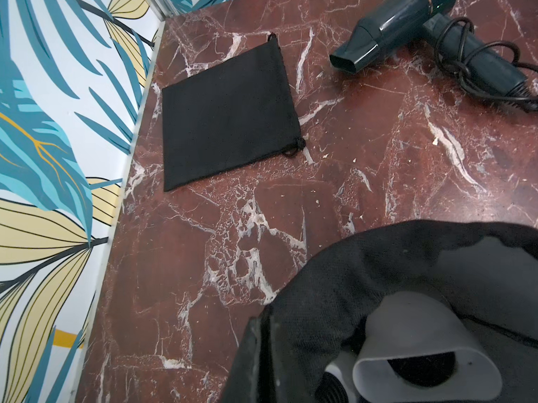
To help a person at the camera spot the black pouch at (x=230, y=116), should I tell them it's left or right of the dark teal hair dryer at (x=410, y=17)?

left

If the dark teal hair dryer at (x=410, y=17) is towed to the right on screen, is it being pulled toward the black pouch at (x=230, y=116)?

no

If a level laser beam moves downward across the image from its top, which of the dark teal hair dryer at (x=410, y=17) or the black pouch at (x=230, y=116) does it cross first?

the dark teal hair dryer

